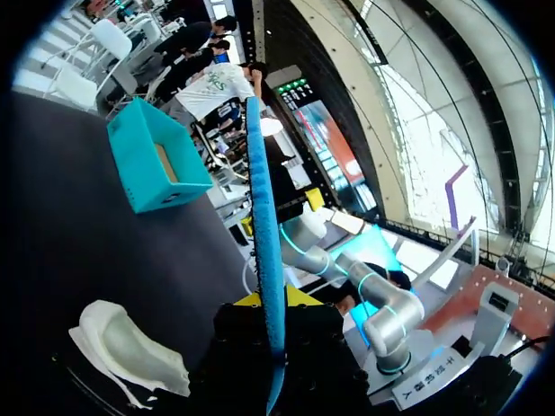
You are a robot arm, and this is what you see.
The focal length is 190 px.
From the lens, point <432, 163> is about 368 cm away.
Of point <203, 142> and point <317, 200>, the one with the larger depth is point <203, 142>.
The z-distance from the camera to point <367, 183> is 632 cm.
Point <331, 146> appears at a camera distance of 646 cm.
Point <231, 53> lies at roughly 545 cm from the camera.
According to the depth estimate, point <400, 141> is 453 cm from the camera.
